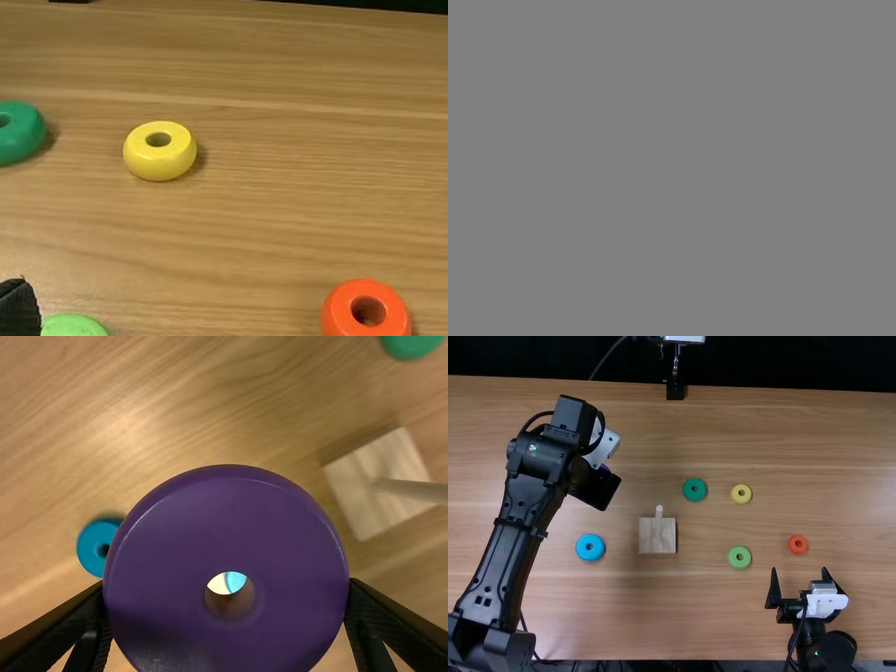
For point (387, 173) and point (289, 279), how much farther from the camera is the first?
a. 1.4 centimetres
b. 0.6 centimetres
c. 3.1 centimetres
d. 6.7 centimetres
d
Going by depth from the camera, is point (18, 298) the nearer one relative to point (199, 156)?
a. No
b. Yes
b
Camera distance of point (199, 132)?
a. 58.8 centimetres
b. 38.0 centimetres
b
